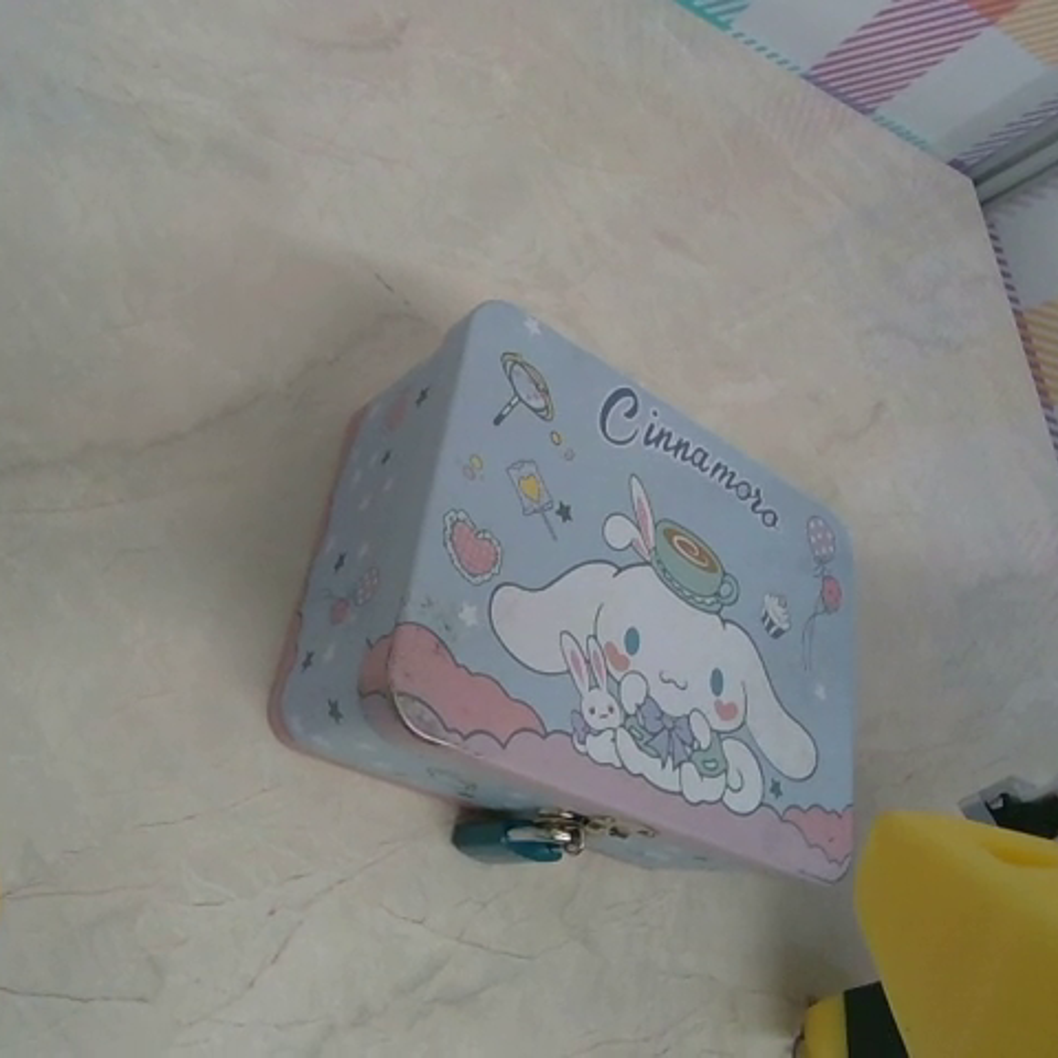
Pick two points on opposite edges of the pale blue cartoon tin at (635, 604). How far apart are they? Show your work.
Real span ≈ 18.5 cm
Edge pixels: (330, 502), (854, 678)
Apparent span = √((854 − 330)² + (678 − 502)²) = 553 px
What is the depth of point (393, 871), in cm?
26.4
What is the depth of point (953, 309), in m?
0.620
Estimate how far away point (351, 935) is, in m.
0.251
